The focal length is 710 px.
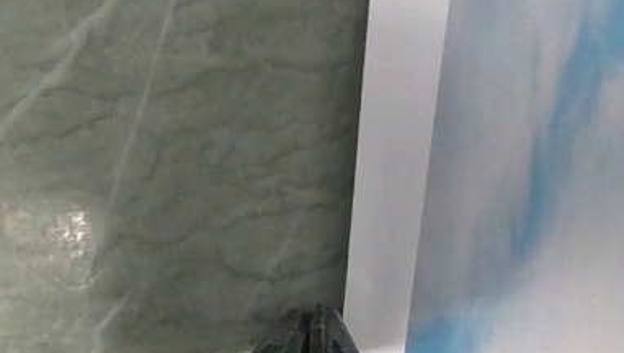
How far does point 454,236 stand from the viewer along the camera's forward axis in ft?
0.488

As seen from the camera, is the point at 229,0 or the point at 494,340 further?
the point at 494,340

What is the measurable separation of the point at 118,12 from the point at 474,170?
74 mm

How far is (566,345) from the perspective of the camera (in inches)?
6.44

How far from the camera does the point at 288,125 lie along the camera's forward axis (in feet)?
0.443

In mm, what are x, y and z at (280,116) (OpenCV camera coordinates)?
(-6, -11, 134)

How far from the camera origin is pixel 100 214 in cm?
13.5

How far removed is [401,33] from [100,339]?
0.280ft

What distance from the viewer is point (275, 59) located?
0.130 metres

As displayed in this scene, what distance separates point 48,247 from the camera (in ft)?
0.444

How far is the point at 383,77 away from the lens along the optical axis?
0.134m

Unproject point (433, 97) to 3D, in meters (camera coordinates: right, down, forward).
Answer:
(0.024, -0.015, 0.137)

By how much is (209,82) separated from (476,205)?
6.0 cm

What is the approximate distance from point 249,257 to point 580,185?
7.2 centimetres

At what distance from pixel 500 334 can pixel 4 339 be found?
0.107 meters

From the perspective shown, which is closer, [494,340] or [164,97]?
[164,97]

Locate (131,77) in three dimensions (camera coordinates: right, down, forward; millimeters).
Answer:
(-32, -17, 127)

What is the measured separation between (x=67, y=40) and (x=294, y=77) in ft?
0.130

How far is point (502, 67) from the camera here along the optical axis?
0.137 meters

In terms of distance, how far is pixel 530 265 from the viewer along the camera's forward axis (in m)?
0.154
